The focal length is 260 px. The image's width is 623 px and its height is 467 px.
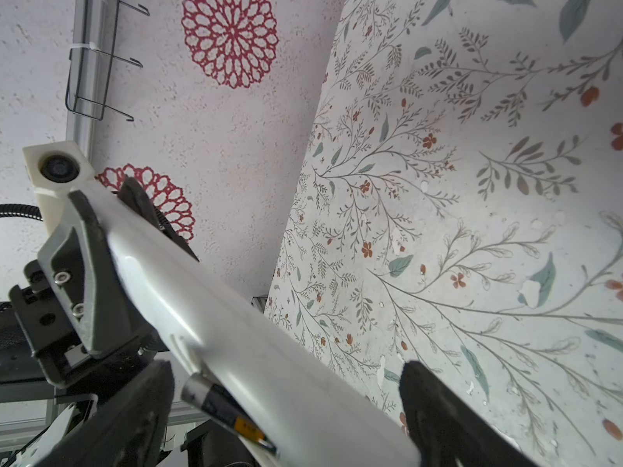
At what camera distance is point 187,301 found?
0.087 meters

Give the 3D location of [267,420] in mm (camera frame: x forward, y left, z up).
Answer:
(71, 12, -47)

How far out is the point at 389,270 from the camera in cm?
28.9

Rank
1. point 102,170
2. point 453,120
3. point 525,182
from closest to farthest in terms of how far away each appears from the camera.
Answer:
point 525,182 → point 453,120 → point 102,170

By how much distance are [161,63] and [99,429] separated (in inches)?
20.28

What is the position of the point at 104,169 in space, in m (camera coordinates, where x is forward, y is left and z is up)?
(0.418, 0.361, 0.104)

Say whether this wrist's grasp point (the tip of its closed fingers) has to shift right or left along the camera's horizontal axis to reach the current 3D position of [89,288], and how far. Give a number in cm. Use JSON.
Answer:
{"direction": "left", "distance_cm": 9.7}

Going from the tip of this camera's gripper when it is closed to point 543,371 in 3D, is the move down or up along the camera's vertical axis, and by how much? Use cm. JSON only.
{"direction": "down", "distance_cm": 3.1}

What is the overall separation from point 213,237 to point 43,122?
32.1 cm

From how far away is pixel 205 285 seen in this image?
0.298ft

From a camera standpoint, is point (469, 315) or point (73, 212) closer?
point (73, 212)

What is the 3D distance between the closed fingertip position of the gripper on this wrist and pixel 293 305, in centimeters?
37.2

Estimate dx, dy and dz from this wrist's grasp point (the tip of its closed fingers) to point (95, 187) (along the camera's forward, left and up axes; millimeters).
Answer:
(29, 102, 70)

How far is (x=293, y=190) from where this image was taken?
0.599 meters

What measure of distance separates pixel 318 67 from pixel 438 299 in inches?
19.45

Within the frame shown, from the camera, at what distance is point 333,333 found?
1.163ft

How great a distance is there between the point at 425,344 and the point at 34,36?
2.017 ft

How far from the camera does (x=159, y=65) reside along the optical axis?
41.2cm

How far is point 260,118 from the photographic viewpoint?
0.518 metres

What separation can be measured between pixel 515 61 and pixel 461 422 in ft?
0.815

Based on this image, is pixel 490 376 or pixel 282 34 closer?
pixel 490 376

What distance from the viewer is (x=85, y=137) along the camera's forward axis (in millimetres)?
374

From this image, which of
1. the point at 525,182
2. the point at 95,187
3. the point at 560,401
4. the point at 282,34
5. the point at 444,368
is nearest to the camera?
the point at 95,187

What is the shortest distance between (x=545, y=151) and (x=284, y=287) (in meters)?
0.401

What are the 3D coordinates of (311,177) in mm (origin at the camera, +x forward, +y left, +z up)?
(460, 2, 93)

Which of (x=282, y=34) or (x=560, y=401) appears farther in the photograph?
(x=282, y=34)

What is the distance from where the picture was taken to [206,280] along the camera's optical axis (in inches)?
3.63
